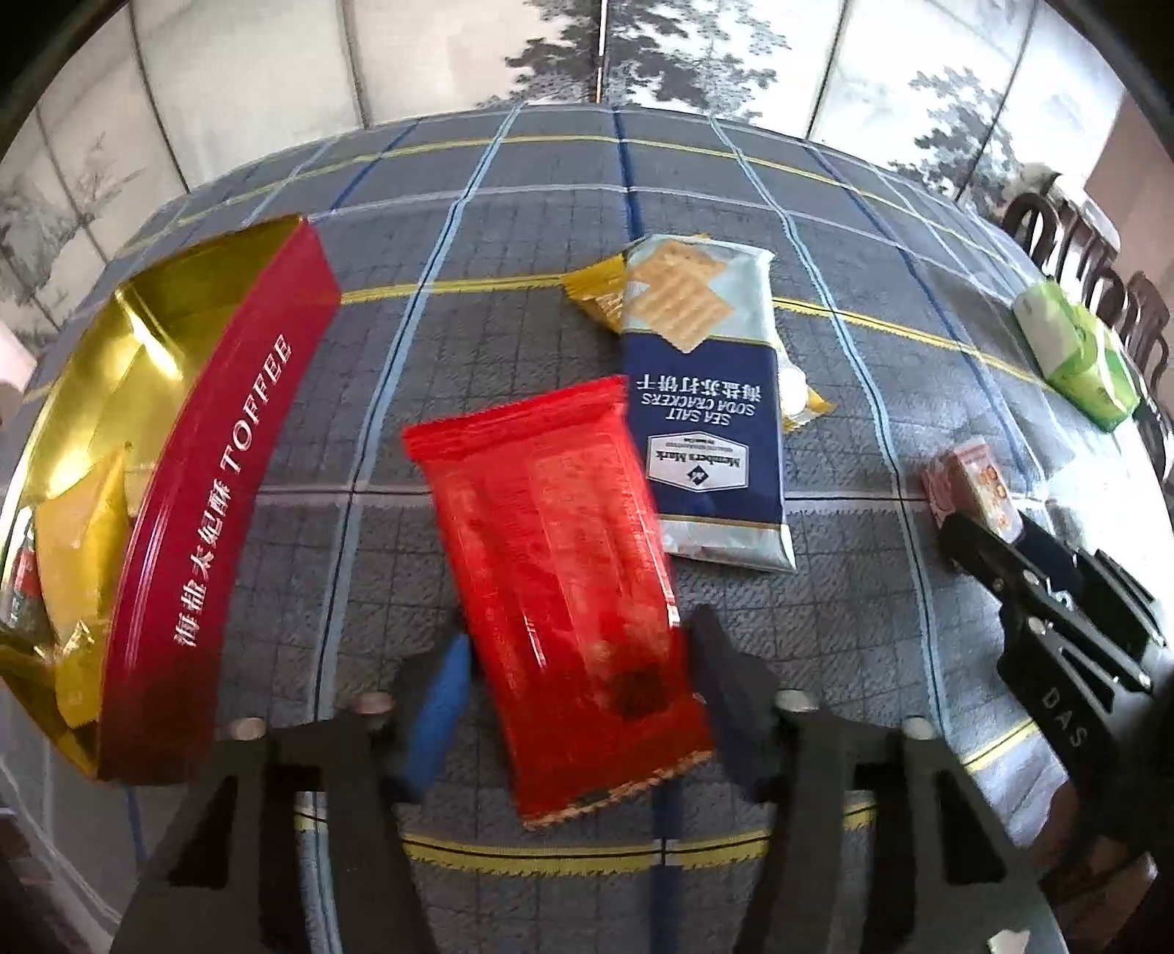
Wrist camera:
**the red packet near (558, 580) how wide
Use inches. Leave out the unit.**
1.9

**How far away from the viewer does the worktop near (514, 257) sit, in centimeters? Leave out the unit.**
19.9

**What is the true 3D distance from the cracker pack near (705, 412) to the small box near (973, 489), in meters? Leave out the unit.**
0.115

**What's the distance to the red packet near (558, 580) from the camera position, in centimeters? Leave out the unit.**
10.2

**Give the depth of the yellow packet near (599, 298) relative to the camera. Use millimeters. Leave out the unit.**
163

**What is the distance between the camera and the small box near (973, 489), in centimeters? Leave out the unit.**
12.6

